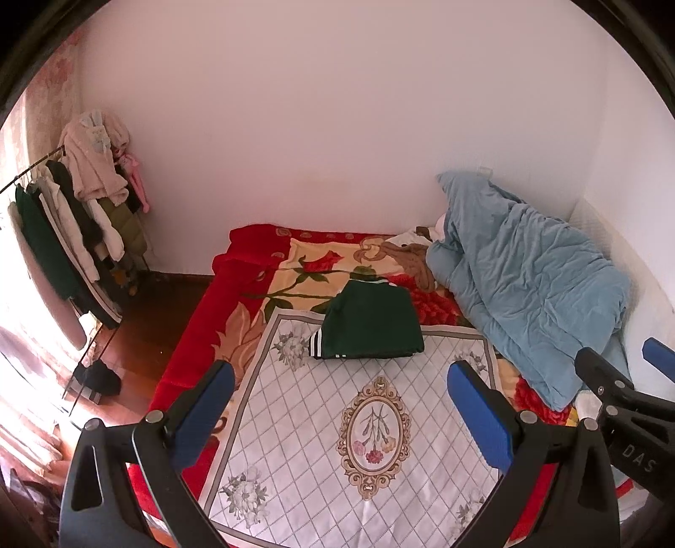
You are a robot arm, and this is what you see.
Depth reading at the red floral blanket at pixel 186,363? The red floral blanket at pixel 186,363 sits about 36.9 inches away.
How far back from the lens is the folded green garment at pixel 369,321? I'd estimate 39.0 inches.
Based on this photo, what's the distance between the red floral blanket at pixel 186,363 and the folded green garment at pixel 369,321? It's about 31.5 inches.
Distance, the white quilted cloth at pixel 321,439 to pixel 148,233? Around 83.8 inches.
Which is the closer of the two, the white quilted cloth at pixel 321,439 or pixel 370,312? The white quilted cloth at pixel 321,439, it seems.
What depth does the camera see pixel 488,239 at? Roughly 43.0 inches.
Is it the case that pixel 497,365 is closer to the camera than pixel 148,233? yes
